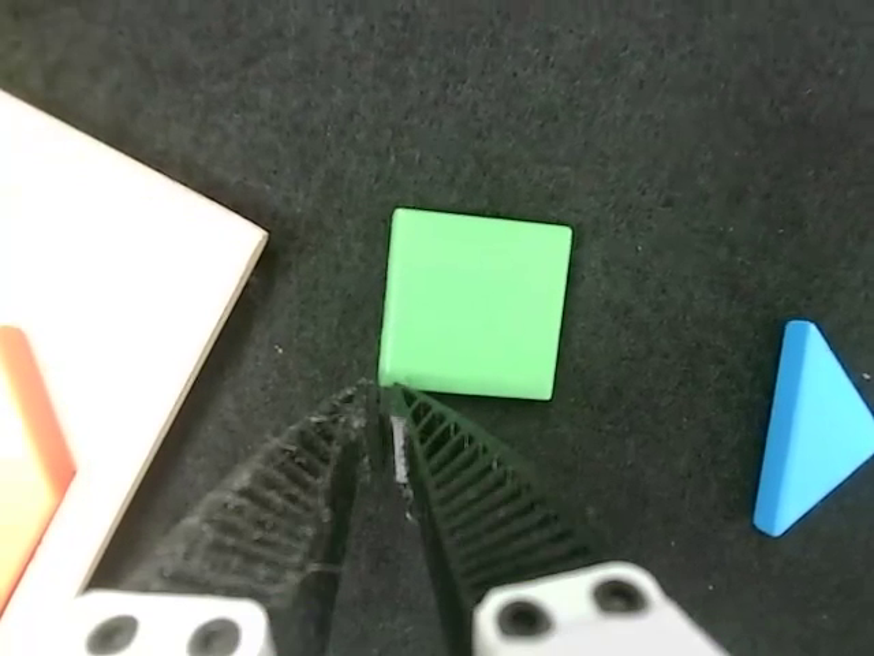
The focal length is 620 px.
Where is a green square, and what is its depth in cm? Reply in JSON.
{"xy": [474, 305], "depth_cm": 12.6}
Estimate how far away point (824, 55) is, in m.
0.14
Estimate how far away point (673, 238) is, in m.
0.14
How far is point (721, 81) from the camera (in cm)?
13.3
